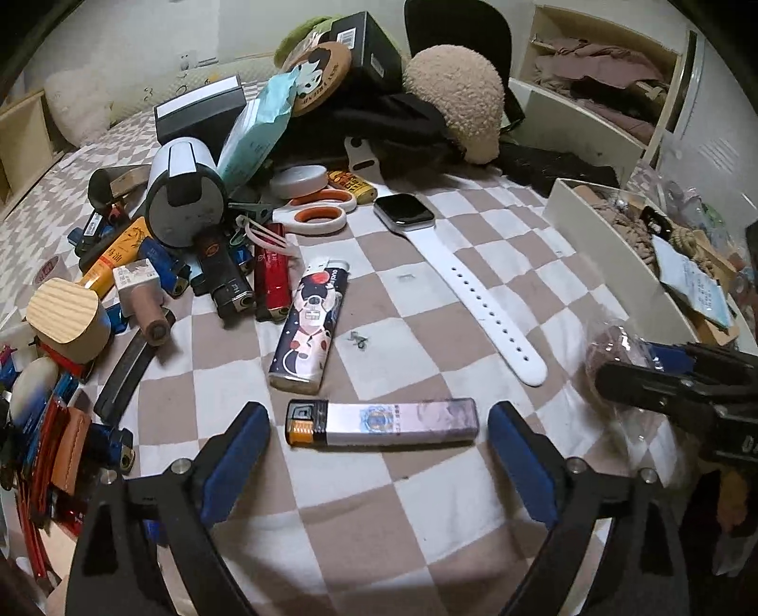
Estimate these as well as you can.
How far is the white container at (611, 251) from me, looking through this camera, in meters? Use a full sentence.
The camera is separated from the white container at (611, 251) by 0.182 m.
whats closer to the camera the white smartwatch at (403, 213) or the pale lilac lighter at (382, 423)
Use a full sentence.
Out of the white smartwatch at (403, 213) and the pale lilac lighter at (382, 423), closest to the camera is the pale lilac lighter.
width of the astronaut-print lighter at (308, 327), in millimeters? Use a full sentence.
The real width of the astronaut-print lighter at (308, 327) is roughly 25 mm.
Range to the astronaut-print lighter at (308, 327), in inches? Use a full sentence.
From where the picture was taken, the astronaut-print lighter at (308, 327) is about 5.4 in away.
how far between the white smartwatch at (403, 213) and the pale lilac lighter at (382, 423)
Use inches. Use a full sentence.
The pale lilac lighter at (382, 423) lies at a distance from the white smartwatch at (403, 213) of about 6.0 in.
